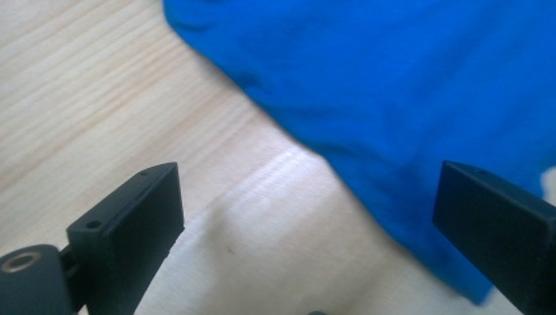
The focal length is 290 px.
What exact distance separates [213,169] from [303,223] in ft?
0.15

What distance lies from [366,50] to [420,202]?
7.7 cm

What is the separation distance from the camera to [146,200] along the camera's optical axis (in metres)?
0.07

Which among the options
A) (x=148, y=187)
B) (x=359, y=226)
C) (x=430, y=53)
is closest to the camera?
(x=148, y=187)

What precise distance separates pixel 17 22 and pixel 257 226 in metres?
0.17

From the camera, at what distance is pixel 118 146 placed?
0.13 m

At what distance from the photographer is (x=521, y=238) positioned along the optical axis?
65 mm

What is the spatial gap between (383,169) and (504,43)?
0.303 ft

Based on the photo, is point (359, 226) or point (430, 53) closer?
point (359, 226)

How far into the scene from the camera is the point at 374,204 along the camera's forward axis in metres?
0.12

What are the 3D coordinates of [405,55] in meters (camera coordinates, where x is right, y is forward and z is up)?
(0.062, 0.139, 0.050)

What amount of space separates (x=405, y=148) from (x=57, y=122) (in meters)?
0.16

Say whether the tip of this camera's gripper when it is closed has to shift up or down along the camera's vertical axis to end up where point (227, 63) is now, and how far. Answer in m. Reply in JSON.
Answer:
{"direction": "up", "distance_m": 0.054}

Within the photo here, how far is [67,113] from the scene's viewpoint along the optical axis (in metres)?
0.14

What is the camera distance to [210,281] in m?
0.11

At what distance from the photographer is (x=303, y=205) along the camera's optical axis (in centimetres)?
12.0

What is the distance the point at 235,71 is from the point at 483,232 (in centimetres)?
11.7

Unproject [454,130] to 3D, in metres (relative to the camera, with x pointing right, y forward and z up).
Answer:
(0.078, 0.125, 0.012)

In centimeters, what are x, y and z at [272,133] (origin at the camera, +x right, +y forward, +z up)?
(-0.3, 13.0, 1.1)

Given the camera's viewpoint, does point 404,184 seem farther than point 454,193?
Yes

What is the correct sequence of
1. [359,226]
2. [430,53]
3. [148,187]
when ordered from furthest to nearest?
[430,53] → [359,226] → [148,187]

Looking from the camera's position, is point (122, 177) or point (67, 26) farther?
point (67, 26)

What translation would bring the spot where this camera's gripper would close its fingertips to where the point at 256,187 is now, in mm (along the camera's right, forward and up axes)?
(-19, 9, -5)

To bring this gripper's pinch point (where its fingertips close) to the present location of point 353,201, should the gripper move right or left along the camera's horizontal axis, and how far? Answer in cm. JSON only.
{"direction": "right", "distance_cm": 2.2}

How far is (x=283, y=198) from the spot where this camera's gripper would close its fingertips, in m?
0.01

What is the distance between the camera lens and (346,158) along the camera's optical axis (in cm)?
12.4

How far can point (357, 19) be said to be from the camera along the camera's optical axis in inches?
5.83
